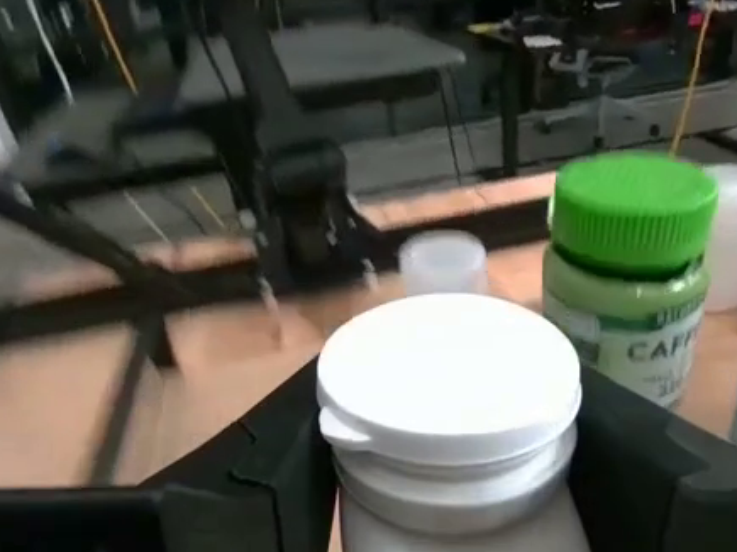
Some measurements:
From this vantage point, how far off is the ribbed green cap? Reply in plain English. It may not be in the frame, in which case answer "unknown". Looks like 0.5 feet.
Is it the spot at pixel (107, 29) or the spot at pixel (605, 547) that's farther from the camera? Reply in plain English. The spot at pixel (107, 29) is further away.
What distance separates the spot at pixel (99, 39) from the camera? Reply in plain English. Approximately 9.6 feet.
